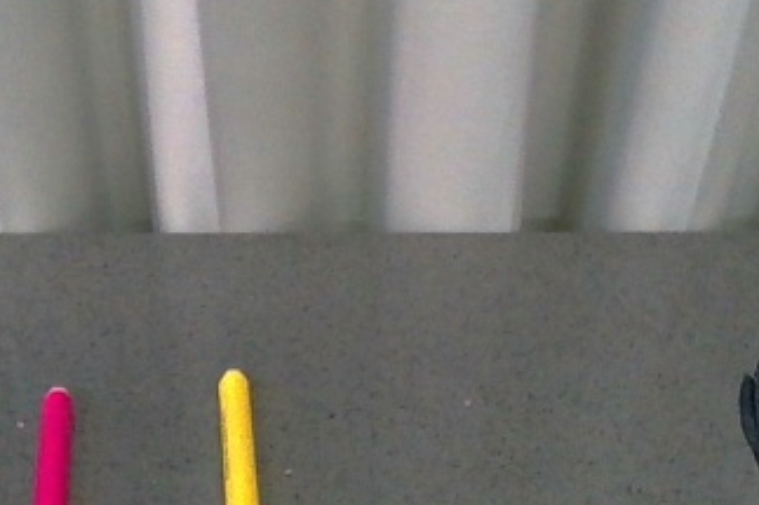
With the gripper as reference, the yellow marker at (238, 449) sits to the left.
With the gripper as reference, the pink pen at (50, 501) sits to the left.
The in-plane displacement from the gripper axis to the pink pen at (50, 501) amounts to 11 cm left and 28 cm down.
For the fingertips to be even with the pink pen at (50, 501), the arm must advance 22 cm.
